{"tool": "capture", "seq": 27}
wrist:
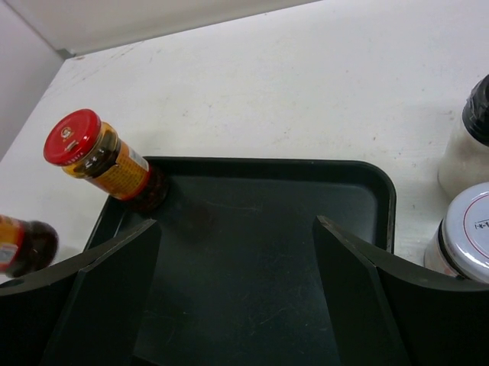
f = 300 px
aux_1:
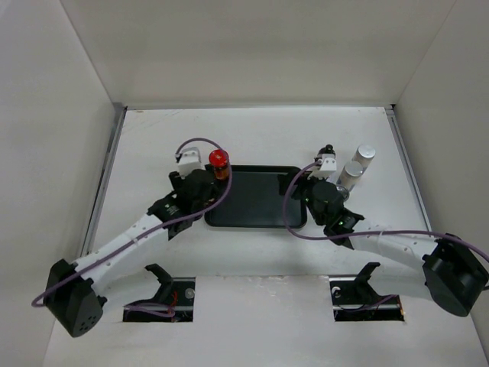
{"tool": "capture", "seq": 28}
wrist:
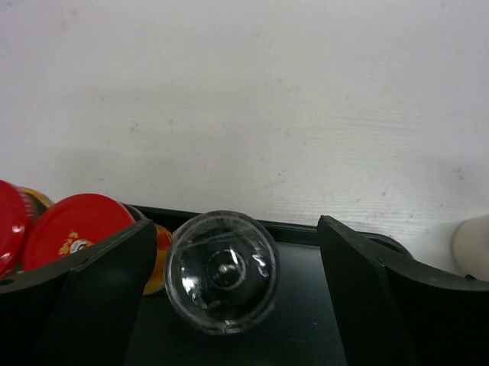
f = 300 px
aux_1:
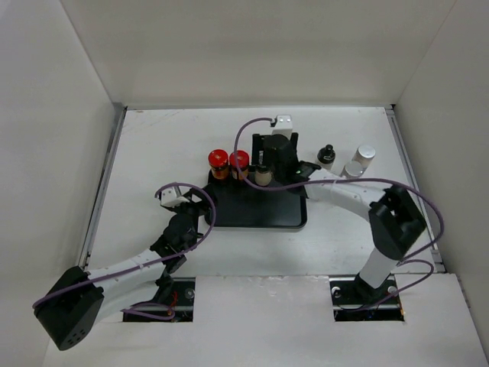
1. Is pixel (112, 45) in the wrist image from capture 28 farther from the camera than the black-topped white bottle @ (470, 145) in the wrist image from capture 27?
yes
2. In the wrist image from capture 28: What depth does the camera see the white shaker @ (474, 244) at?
roughly 24.2 centimeters
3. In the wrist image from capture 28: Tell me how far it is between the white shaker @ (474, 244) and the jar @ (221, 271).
roughly 21.7 centimeters
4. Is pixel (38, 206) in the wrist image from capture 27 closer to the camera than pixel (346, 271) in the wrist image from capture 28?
no
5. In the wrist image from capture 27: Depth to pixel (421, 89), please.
roughly 33.2 centimeters
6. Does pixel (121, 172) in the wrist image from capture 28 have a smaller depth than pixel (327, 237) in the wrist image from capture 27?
no
